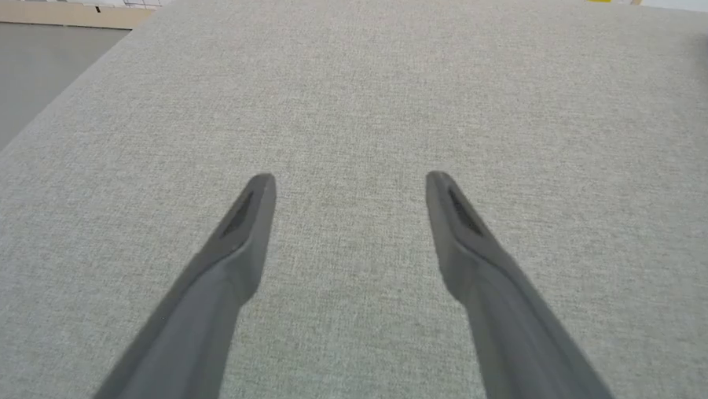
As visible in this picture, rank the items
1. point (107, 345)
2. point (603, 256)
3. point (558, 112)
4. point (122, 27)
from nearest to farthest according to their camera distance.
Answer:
1. point (107, 345)
2. point (603, 256)
3. point (558, 112)
4. point (122, 27)

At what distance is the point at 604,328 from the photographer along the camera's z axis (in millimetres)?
175

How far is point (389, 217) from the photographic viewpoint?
0.21m

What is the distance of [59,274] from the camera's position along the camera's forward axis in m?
0.19

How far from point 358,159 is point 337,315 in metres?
0.09

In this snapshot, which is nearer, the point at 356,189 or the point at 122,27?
the point at 356,189

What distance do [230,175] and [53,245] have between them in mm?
102

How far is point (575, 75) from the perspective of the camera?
0.28m

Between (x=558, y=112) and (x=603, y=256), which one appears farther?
(x=558, y=112)

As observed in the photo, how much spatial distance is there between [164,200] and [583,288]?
220 mm

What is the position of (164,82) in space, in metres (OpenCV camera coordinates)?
(-0.152, -0.094, 0.291)

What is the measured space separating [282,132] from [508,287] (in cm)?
19.6

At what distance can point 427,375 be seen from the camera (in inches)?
6.56

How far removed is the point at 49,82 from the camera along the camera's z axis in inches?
35.72

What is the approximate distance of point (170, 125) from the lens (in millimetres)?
256

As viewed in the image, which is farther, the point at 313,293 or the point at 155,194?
the point at 155,194

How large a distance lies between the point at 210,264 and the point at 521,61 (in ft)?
0.94

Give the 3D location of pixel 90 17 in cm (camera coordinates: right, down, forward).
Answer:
(-76.3, -52.3, 101.1)

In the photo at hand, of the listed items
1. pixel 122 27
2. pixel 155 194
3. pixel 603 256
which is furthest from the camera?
pixel 122 27

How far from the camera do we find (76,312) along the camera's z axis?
0.18 m

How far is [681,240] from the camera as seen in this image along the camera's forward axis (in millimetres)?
198

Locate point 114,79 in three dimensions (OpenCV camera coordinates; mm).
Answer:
(-202, -100, 303)

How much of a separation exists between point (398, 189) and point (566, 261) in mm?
88
